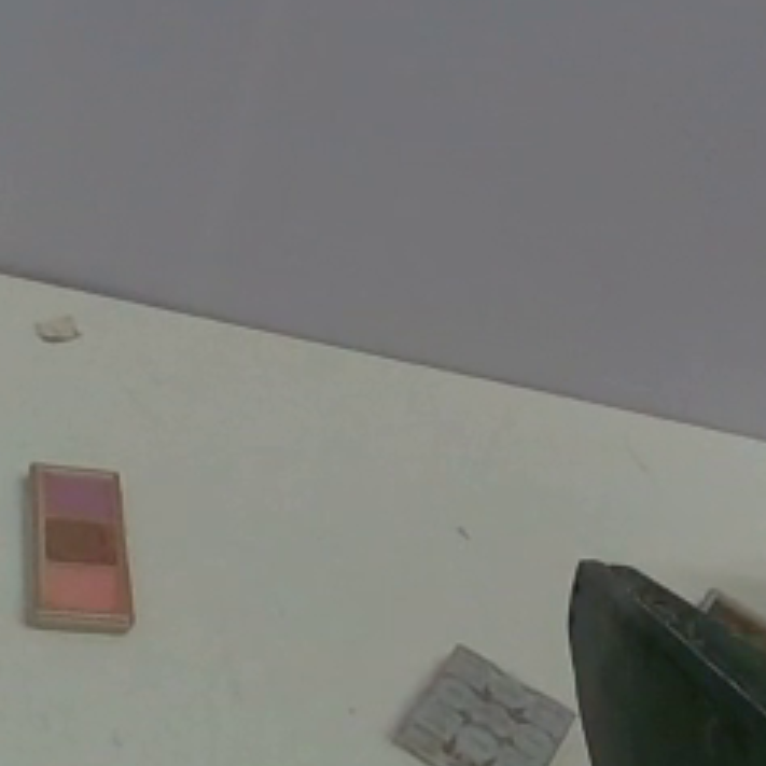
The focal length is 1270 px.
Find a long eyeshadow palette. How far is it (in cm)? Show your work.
Pixel: (79, 512)
Edge pixels: (33, 549), (124, 549)
Size in the image = 124 - 33 = 91 px
Real size ~ 4.3 cm
Depth = focal length * real size / size in the image = 1270 * 4.3 / 91 = 60.0 cm
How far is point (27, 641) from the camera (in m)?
0.557
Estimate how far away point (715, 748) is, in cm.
10.1
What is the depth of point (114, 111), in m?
0.735
